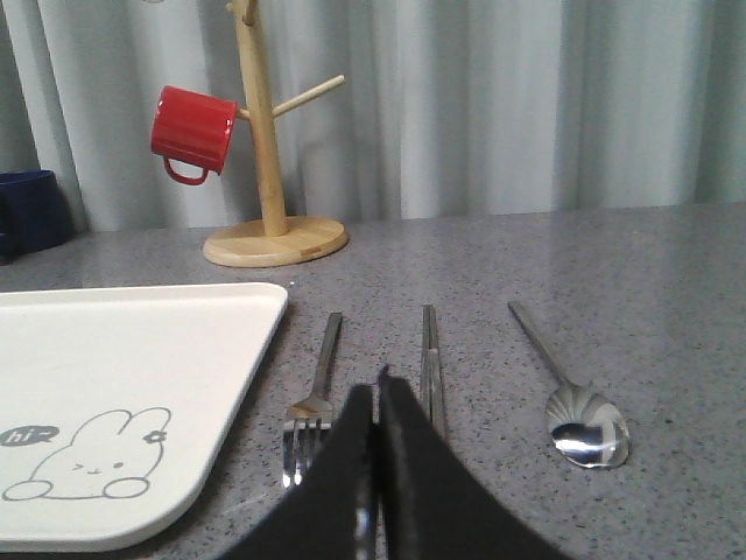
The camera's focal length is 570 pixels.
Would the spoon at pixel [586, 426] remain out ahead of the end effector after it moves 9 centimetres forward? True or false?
true

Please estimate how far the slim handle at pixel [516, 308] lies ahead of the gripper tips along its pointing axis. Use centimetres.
~28.4 centimetres

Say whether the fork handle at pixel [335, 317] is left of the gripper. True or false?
true

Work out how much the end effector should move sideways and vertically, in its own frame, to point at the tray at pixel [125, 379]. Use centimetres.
15.4 centimetres left, then 11.8 centimetres down

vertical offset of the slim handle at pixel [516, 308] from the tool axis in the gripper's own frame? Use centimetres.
10.4 centimetres down

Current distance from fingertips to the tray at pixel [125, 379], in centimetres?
~28.5 centimetres

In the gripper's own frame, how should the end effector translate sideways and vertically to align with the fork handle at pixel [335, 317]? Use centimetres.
3.0 centimetres left, then 11.3 centimetres down

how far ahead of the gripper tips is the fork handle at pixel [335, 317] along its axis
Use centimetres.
~28.5 centimetres

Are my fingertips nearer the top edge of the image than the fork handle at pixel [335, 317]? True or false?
false

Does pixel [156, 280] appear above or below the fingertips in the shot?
above

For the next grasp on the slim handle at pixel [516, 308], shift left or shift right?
right

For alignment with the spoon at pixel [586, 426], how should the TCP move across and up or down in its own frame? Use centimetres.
10.0 centimetres right, then 9.7 centimetres down

